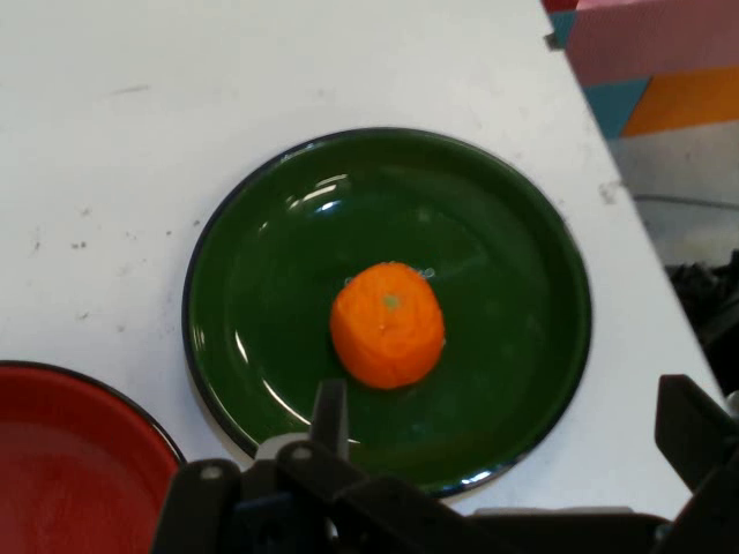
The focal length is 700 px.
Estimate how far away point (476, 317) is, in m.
0.409
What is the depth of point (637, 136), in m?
1.220
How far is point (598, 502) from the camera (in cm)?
36.4
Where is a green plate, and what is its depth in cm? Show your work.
Pixel: (508, 230)
Endpoints: (191, 260), (588, 349)
Span in the image = sqrt((588 - 191)**2 + (349 - 260)**2) = 407 px
Physical span ~ 22.5 cm
Distance from the camera = focal length * physical span / span in the image = 700 * 22.5 / 407 = 38.7 cm
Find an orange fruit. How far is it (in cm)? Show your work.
Pixel: (387, 323)
Endpoints: (361, 272), (414, 384)
Span in the image = sqrt((414 - 361)**2 + (384 - 272)**2) = 124 px
Physical span ~ 6.7 cm
Distance from the camera = focal length * physical span / span in the image = 700 * 6.7 / 124 = 37.8 cm
